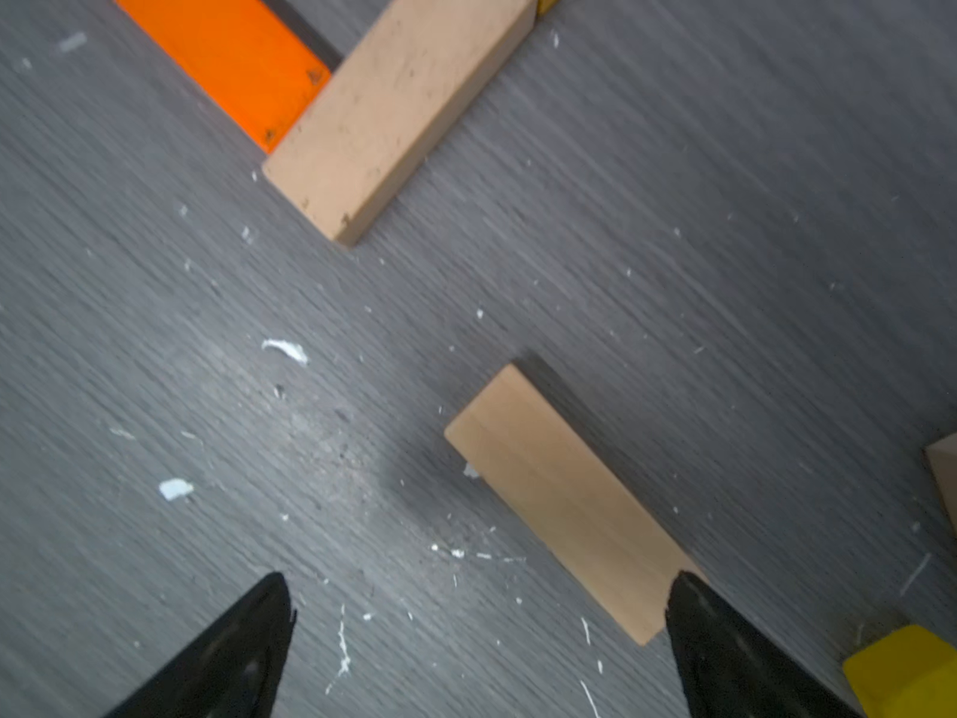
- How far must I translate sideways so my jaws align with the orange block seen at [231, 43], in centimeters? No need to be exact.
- Maybe 8 cm left.
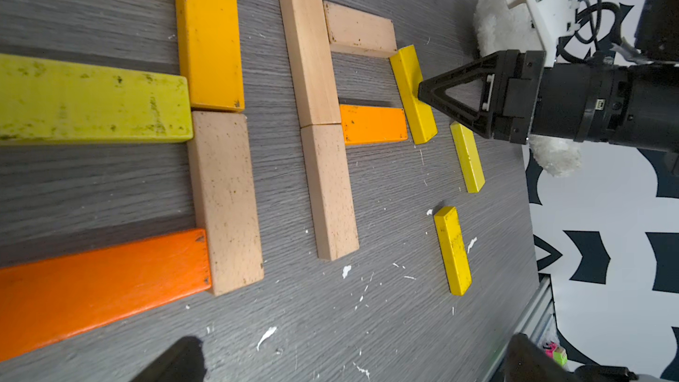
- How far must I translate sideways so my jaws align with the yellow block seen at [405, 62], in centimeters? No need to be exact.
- Maybe 6 cm right.
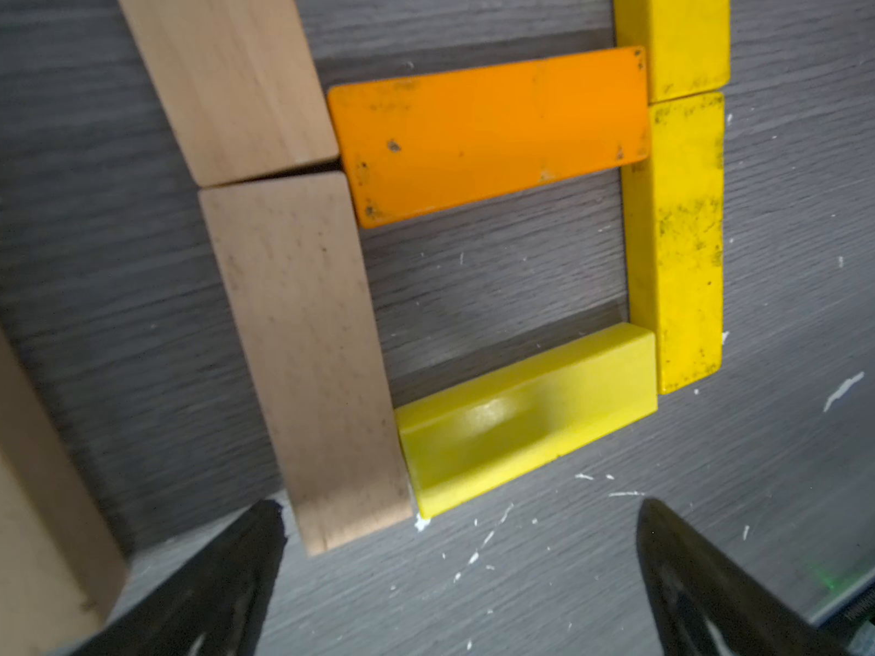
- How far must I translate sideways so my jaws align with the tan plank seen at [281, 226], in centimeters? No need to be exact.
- Maybe 4 cm left.
